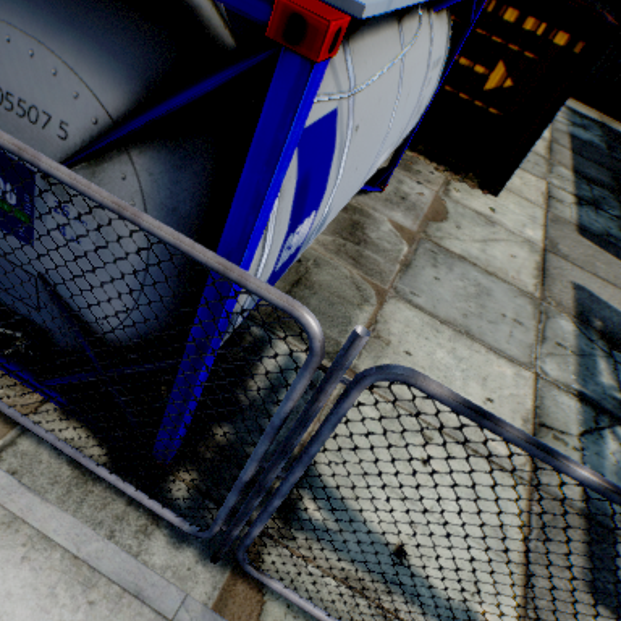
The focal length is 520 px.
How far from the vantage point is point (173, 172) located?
258 centimetres

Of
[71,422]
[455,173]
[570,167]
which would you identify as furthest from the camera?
[570,167]

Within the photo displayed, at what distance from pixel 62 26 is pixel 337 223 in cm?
553

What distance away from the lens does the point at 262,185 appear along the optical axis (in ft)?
7.53

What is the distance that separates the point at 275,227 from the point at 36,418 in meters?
2.28

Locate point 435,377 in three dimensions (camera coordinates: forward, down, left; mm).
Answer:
(5885, 773, -1344)

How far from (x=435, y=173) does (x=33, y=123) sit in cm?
924

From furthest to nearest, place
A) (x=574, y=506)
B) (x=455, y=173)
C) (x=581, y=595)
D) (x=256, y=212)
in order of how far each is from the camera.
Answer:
(x=455, y=173), (x=574, y=506), (x=581, y=595), (x=256, y=212)

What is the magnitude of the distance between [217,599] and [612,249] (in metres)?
10.9

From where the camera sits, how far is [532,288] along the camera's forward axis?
8.57m

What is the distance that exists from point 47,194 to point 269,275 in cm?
142

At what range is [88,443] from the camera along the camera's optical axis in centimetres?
358

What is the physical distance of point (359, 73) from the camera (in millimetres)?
3978

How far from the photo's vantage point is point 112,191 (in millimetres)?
2653

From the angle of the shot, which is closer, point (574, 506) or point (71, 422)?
point (71, 422)

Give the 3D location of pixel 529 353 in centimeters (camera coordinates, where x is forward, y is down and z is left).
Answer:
(706, 60, -276)

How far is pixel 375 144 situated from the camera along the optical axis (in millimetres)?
5147

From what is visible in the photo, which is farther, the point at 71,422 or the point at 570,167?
the point at 570,167

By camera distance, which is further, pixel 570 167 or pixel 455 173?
pixel 570 167

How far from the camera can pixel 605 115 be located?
76.4ft

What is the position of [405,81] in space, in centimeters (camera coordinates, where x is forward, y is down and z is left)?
(548, -217, -86)

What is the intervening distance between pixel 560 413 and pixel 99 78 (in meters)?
5.90

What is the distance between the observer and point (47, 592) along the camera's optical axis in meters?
2.75
